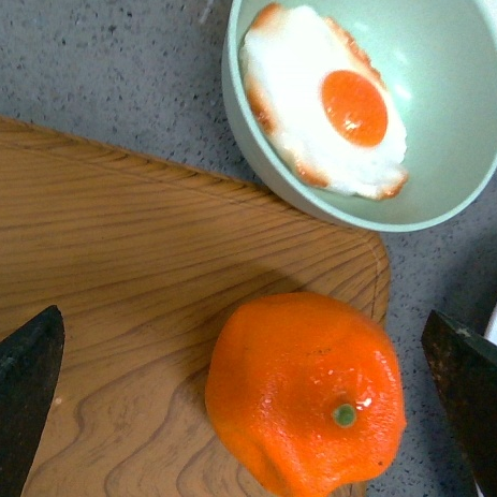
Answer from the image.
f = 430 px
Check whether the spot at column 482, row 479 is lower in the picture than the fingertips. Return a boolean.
True

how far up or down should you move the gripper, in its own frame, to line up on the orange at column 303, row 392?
Down: 39 mm

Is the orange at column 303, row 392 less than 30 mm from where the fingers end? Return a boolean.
False

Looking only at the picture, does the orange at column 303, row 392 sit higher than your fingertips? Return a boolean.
False

